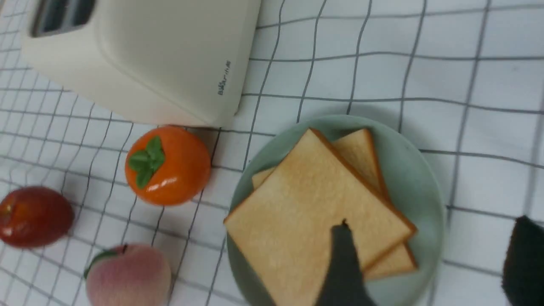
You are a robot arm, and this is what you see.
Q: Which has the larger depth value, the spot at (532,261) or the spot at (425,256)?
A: spot at (425,256)
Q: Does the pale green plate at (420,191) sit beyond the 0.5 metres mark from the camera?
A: no
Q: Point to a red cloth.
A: not in the image
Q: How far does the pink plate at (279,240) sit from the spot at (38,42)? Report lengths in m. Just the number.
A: pink plate not visible
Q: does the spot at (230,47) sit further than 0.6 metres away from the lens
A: no
